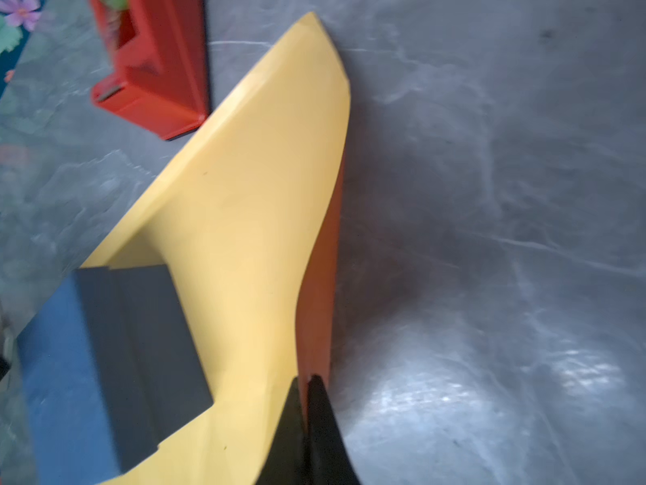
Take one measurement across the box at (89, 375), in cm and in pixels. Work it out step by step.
True span ≈ 14.5 cm
Endpoints: (25, 397), (192, 341)
Span in the image = √((192 − 25)² + (397 − 341)²) = 176 px
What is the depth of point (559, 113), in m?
0.119
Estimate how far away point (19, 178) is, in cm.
44.9
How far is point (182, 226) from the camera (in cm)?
24.1
